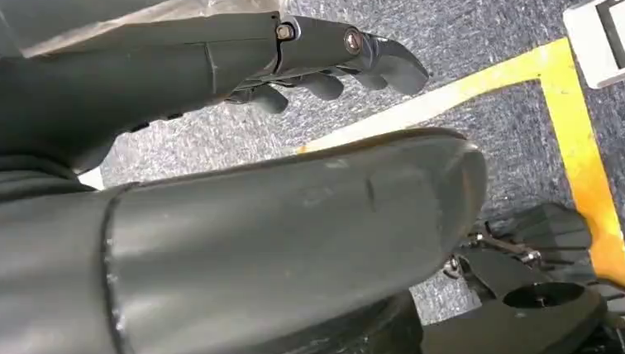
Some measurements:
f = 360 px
How far back from the lens is the point at (293, 141)? Give it in mm. Digits only. Answer: 866
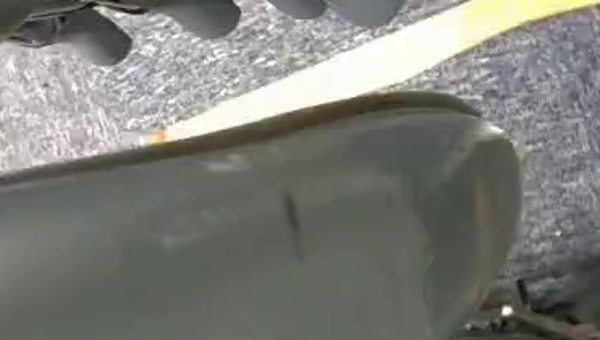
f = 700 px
How far back from the lens is the point at (489, 97)? Give it in mm. Digits only. Answer: 659
